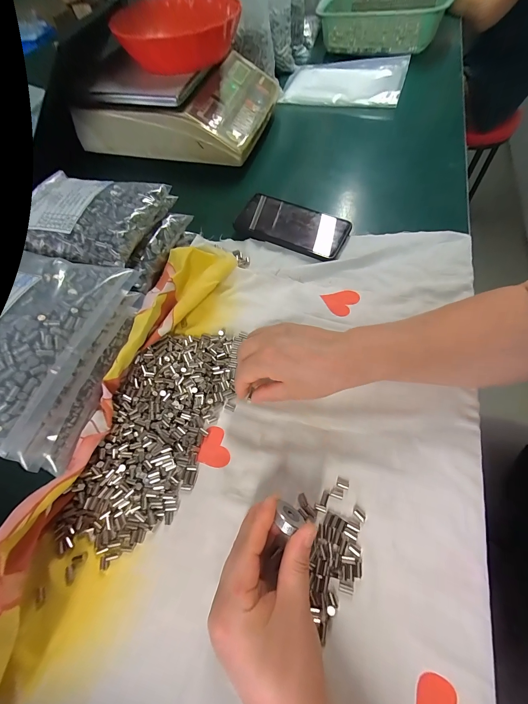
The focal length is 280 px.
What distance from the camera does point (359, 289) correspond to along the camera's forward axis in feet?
1.176

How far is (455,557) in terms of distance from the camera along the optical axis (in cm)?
22.6

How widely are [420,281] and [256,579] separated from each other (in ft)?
1.180

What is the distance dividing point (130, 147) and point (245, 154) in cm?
21.4

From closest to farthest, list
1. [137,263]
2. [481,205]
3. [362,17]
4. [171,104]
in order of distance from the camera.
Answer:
[137,263] → [171,104] → [362,17] → [481,205]

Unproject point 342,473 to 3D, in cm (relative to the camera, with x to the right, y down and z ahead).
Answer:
(7.5, 11.5, 26.4)

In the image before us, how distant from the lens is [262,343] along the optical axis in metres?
0.249

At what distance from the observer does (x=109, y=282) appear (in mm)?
278

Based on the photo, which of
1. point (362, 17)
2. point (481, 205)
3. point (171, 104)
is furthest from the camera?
point (481, 205)

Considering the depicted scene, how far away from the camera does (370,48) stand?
65.9cm

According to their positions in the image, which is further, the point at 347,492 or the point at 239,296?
the point at 239,296

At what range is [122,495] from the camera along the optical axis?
26.4 centimetres

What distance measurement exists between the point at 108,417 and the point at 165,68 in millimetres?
559

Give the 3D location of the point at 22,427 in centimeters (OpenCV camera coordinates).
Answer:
(-19.5, 6.1, 22.6)

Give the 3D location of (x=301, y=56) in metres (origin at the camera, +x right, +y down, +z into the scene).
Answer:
(0.094, -0.753, 0.712)

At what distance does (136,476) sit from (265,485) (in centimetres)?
12.5

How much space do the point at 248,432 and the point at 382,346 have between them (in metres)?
0.154

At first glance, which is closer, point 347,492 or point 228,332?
point 347,492

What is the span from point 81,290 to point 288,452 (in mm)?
253

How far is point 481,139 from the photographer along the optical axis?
3.237 ft

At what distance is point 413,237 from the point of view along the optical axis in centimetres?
39.3

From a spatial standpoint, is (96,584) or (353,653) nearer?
(353,653)

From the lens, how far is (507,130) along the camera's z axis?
991 millimetres
